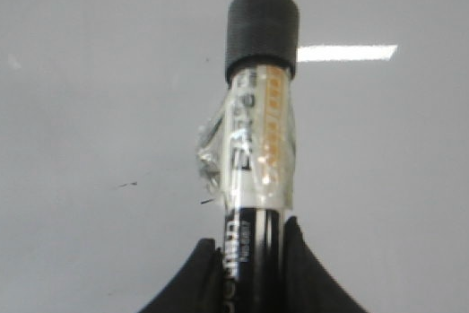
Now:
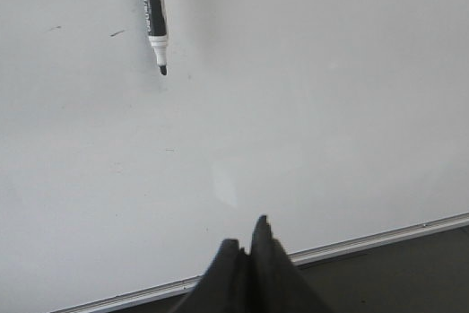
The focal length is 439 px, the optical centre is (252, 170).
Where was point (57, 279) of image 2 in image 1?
out of view
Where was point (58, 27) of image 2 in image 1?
[134, 189]
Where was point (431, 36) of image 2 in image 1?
out of view
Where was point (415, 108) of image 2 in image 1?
out of view
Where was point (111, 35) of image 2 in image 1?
[200, 207]
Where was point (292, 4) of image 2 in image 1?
[452, 195]
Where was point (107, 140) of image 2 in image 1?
out of view
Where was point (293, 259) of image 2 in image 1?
out of view
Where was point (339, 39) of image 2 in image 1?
out of view
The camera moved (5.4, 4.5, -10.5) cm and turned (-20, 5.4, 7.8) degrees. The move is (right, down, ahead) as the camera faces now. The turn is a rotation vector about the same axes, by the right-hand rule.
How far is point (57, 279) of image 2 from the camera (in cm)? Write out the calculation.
Same point in image 1: out of view, so can't triangulate
Estimated depth ≈ 43.6 cm
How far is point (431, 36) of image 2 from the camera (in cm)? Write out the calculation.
Same point in image 1: out of view, so can't triangulate
Estimated depth ≈ 39.2 cm
